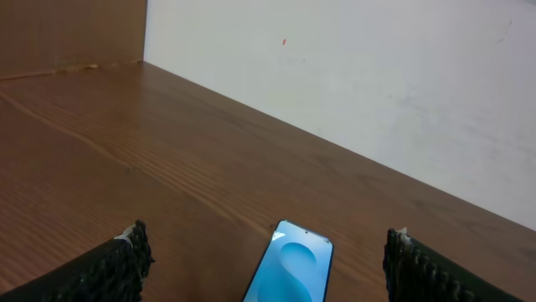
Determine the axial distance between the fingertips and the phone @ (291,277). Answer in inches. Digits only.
4.9

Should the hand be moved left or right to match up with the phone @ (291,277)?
right

